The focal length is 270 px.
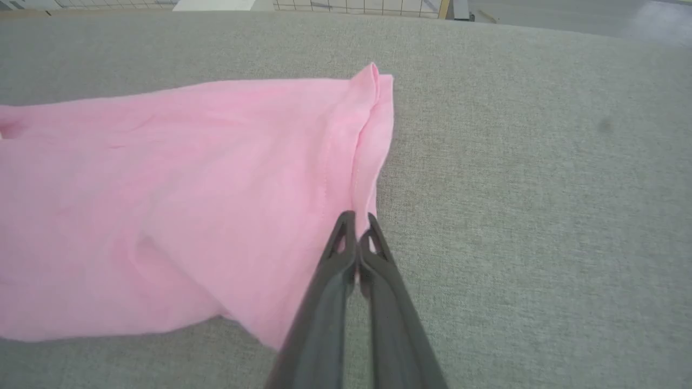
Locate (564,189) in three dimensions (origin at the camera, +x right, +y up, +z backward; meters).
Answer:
(0.134, 0.002, -0.162)

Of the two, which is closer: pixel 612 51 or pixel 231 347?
pixel 231 347

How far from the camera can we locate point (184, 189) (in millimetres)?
164

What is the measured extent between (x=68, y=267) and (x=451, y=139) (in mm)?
252

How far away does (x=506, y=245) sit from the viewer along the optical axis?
5.86 inches

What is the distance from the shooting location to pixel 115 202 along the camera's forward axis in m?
0.166

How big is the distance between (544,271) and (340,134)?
0.447ft

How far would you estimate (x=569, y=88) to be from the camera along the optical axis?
200mm

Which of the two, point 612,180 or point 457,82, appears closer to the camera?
point 612,180

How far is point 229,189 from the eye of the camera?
16.1cm

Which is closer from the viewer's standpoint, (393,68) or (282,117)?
(282,117)

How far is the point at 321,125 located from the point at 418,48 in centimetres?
12.7

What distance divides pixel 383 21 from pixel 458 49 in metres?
0.077

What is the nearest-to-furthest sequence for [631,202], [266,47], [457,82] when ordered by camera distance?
[631,202] < [457,82] < [266,47]

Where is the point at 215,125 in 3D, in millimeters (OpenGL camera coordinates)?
(-91, 48, -186)

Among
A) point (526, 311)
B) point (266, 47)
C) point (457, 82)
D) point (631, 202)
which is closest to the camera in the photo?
point (526, 311)

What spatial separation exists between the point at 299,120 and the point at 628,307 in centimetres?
21.4

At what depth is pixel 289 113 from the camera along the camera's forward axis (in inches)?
7.23

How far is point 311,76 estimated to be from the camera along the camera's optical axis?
0.712 feet

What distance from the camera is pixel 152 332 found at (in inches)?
5.57

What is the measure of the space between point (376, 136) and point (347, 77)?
0.082 meters

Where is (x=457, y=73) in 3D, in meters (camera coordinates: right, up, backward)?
(0.089, 0.096, -0.212)

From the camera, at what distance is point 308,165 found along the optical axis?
0.159m
